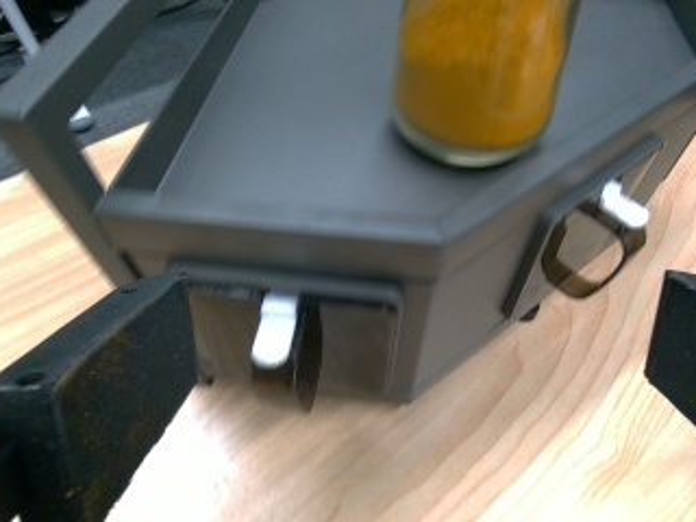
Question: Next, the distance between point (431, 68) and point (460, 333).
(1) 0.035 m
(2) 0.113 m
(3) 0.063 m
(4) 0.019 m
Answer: 2

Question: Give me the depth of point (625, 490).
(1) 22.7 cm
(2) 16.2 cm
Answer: 1

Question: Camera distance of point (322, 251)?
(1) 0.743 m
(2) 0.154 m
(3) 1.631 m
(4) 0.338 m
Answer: 2

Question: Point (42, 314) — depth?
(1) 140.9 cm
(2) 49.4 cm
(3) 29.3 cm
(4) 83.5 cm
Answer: 3

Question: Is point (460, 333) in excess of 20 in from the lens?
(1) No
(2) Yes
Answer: 1

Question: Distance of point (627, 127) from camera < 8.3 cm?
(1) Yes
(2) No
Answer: 2

